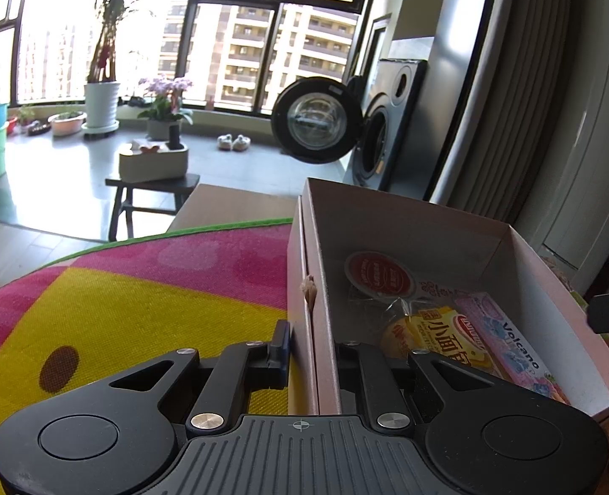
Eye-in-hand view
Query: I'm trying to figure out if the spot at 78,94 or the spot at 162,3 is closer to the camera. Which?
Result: spot at 162,3
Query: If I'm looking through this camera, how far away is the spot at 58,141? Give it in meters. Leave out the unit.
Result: 1.76
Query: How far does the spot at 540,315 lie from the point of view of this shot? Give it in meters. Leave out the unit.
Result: 0.19
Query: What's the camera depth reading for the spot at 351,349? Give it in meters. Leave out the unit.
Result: 0.09
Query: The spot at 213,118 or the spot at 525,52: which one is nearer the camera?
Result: spot at 525,52
